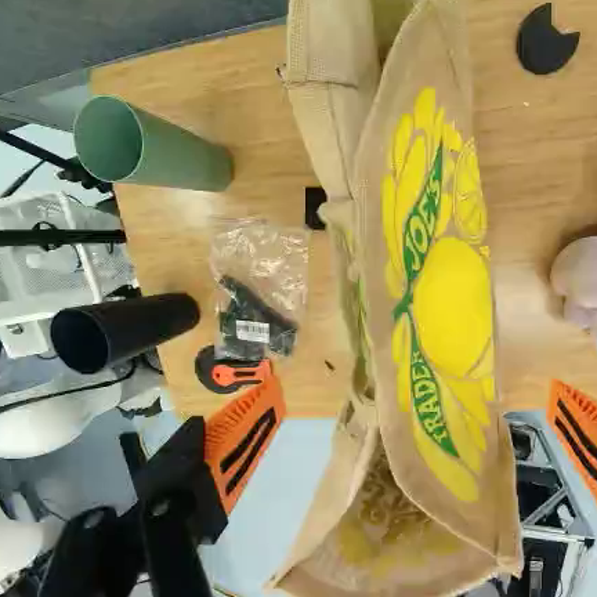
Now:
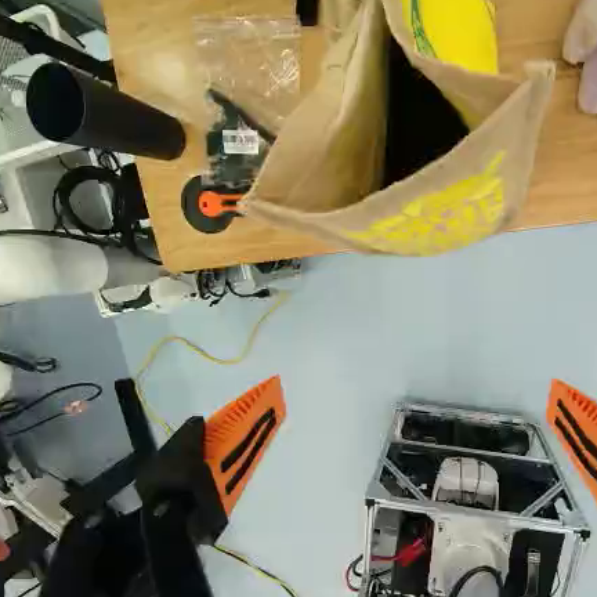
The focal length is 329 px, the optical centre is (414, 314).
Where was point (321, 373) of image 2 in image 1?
[321, 436]
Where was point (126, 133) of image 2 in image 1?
[145, 339]
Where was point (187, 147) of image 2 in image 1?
[200, 321]
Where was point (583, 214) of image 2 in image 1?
hidden
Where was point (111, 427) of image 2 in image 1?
[114, 476]
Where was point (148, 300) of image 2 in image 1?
[159, 410]
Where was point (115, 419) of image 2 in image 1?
[120, 468]
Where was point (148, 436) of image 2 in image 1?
hidden
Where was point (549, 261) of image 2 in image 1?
hidden
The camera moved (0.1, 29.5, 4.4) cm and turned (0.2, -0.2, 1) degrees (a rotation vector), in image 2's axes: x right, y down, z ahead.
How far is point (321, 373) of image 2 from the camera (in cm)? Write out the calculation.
Match in image 1: (321, 436)
Lens distortion: small
Corrected for the turn = (321, 436) rotated by (-0.2, 0.2, -1) degrees = (324, 439)
Disparity in y = 439 - 373 = 66 px
Pixels from centre = 439 - 314 = 125 px
Depth = (focal length × move down - pixels from centre × move ahead) / disparity = (329 × 29.5 - 125 × 4.4) / 66 = (9705.5 - 550) / 66 = 9155.5 / 66 = 138.7 cm
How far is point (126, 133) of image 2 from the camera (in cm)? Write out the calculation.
Match in image 1: (145, 339)
Lens distortion: too large to triangulate
Estimated depth ≈ 42.6 cm
